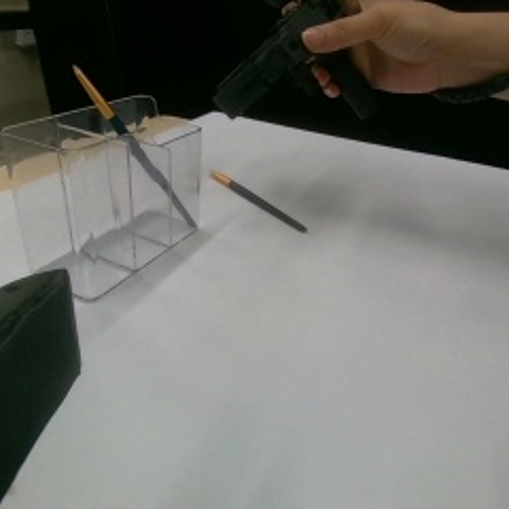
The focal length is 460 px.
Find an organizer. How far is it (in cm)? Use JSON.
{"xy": [107, 185], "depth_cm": 27.3}
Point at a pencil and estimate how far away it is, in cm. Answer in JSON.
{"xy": [227, 183], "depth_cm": 46.6}
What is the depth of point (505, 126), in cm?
82.7
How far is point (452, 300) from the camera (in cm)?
32.6
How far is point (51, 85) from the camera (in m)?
1.26
